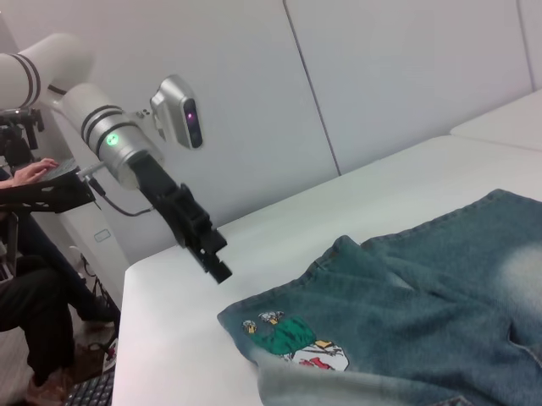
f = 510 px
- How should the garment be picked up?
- Pinch an edge and lift gently.
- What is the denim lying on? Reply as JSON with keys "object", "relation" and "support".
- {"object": "denim garment", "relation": "on", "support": "white table"}
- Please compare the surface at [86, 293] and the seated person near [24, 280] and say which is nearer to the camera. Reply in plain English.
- The seated person near [24, 280], I think.
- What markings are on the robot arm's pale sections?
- They have dark bands around them.
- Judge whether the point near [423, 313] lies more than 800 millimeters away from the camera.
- No.
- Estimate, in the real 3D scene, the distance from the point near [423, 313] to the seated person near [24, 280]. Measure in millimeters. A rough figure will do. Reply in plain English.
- Roughly 1590 millimeters.
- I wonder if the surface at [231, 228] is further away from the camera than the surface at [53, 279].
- No.
